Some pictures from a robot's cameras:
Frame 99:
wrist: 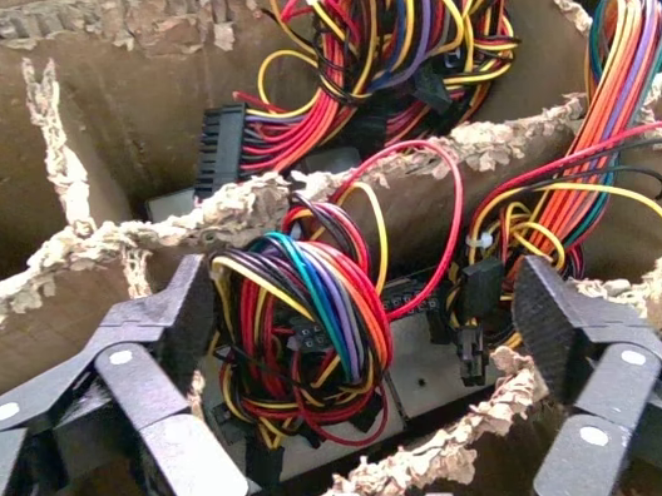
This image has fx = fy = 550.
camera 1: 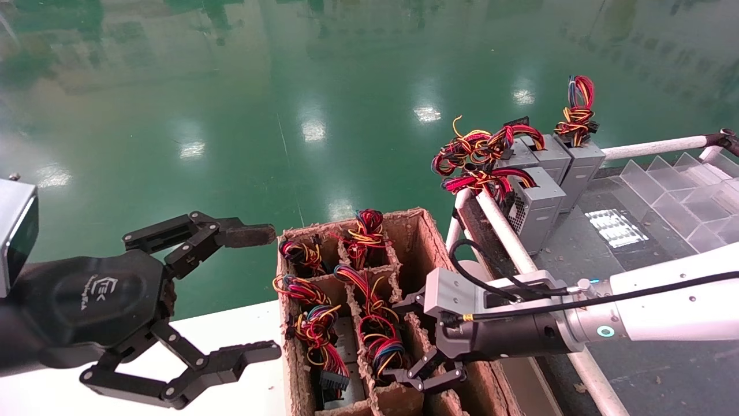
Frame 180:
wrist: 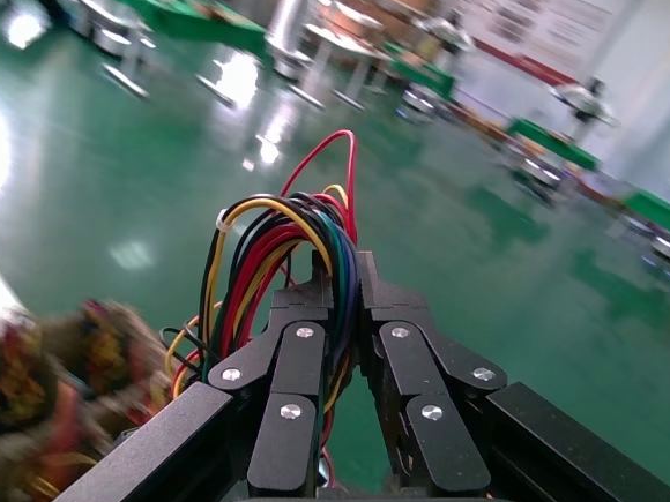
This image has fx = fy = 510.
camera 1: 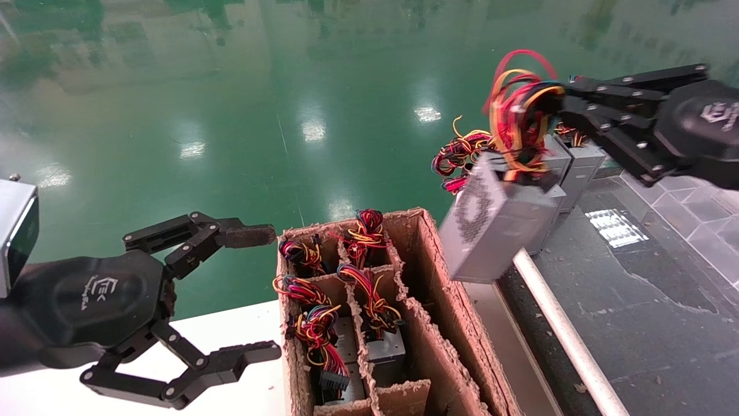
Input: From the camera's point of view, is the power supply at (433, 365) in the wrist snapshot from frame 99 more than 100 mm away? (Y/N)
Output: Y.
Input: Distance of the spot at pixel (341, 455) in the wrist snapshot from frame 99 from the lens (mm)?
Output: 259 mm.
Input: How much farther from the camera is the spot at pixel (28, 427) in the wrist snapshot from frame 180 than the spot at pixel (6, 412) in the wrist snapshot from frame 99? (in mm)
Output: 350 mm.
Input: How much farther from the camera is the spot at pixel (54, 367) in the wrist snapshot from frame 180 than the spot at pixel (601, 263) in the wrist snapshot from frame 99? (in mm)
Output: 232 mm.
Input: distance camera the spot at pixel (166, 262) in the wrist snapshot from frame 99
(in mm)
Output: 167 mm.
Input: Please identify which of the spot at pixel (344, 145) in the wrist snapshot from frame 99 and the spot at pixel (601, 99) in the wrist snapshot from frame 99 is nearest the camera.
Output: The spot at pixel (601, 99) in the wrist snapshot from frame 99.
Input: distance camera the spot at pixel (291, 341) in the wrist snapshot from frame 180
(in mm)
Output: 108 mm.
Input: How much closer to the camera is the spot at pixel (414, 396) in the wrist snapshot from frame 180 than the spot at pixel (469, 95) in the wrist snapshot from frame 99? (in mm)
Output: 147 mm.
